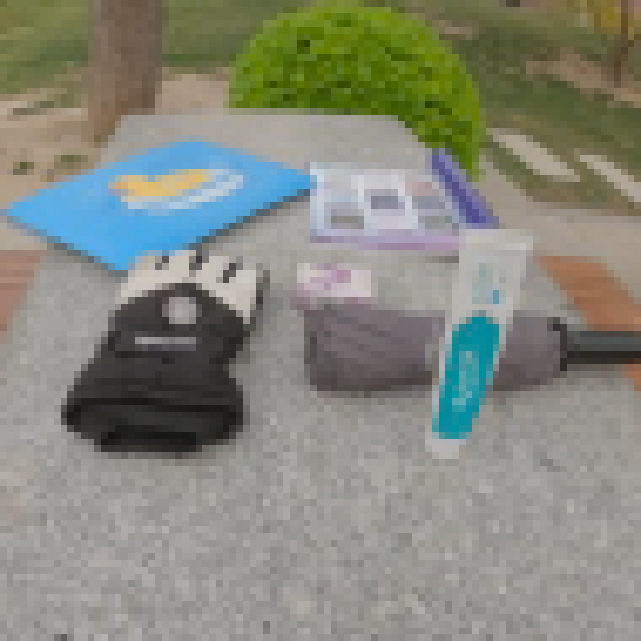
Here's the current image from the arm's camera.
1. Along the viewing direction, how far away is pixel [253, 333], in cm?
51.1 centimetres
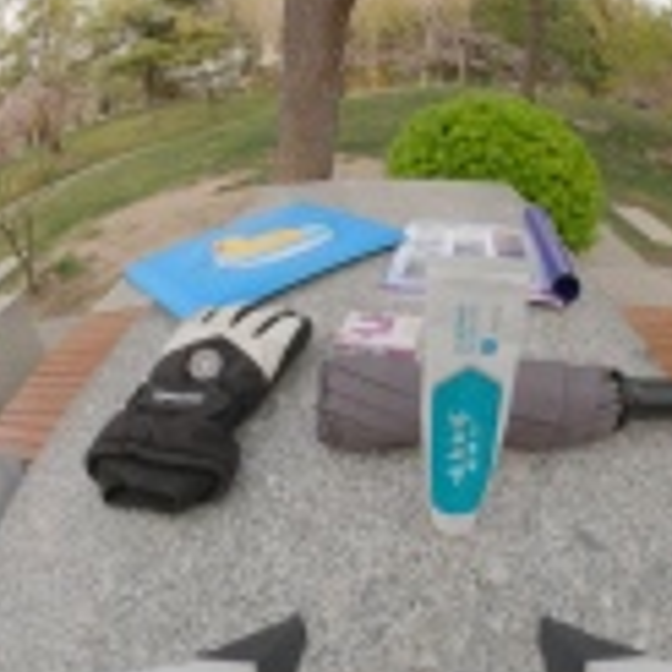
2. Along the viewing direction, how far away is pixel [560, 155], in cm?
161.3 centimetres
